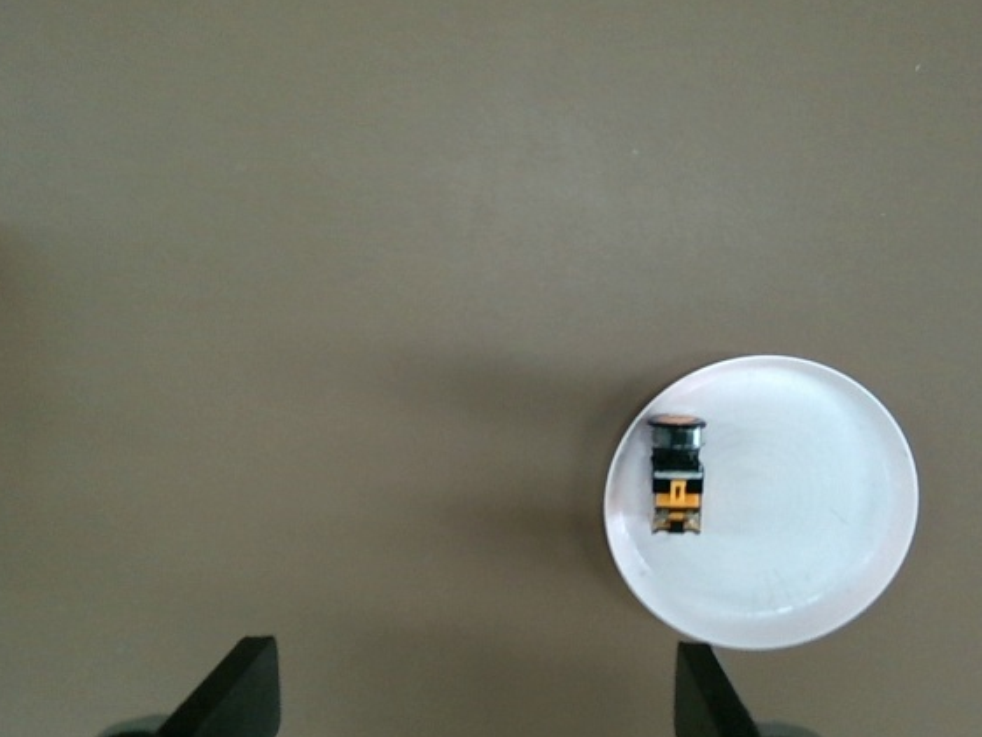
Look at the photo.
Question: Distance the end effector must still advance to come level with the white round plate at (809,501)? Give it in cm. Just the number.
Answer: 25.1

Question: From the jaws, how far left or right is the white round plate? Give it in cm.
Answer: 18.8 right

